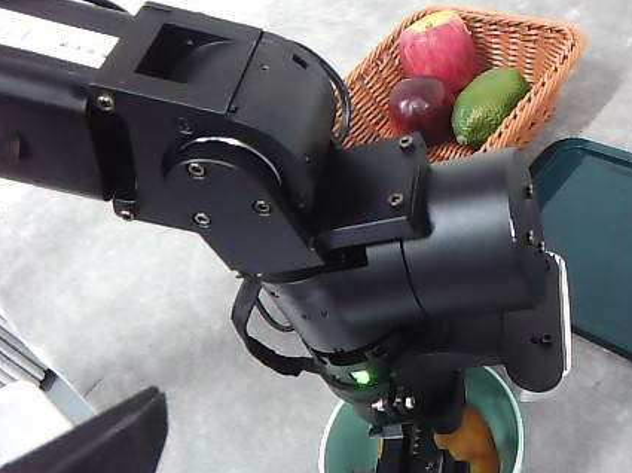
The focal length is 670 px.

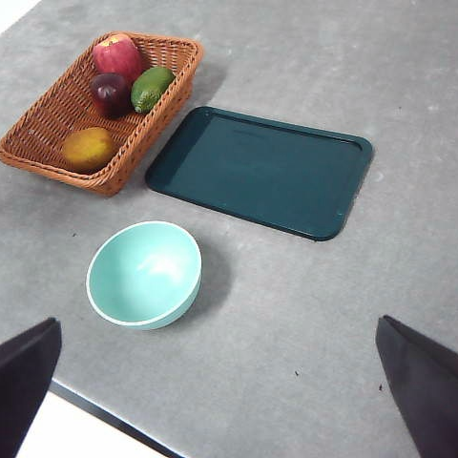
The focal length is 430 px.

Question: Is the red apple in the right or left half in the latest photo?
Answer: left

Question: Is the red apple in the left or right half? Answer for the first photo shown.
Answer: right

